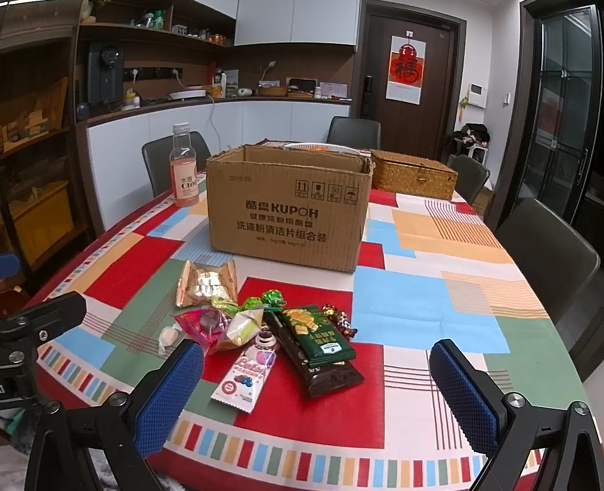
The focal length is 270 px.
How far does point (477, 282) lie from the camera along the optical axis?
40.1 cm

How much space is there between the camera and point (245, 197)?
38.0cm

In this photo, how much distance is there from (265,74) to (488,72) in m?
2.106

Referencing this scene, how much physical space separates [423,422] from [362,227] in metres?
0.254

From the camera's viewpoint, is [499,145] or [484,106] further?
[484,106]

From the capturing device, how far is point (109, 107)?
3.802 feet

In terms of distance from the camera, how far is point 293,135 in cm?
219.6

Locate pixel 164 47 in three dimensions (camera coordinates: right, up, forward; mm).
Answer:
(-1026, 1463, 1445)

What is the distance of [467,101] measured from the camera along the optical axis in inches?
76.62

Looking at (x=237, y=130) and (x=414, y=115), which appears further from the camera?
(x=414, y=115)

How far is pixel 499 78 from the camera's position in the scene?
1.564 metres

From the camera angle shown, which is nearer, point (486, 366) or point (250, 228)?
point (486, 366)

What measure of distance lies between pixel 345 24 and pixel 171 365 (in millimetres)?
2394

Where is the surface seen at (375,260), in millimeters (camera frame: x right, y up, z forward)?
(122, -25, 444)

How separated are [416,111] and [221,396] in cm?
278.9

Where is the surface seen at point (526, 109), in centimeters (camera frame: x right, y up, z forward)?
(162.2, 103.8, 132.1)

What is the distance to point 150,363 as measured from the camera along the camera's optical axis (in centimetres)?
24.9

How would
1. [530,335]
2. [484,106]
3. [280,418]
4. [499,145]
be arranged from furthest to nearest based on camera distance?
[484,106] > [499,145] > [530,335] > [280,418]

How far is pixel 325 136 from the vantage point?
215.6cm

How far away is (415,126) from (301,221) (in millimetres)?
2542

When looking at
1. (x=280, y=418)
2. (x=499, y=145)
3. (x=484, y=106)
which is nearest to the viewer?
(x=280, y=418)

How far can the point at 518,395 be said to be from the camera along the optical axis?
2.23 inches

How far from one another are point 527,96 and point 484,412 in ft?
7.556
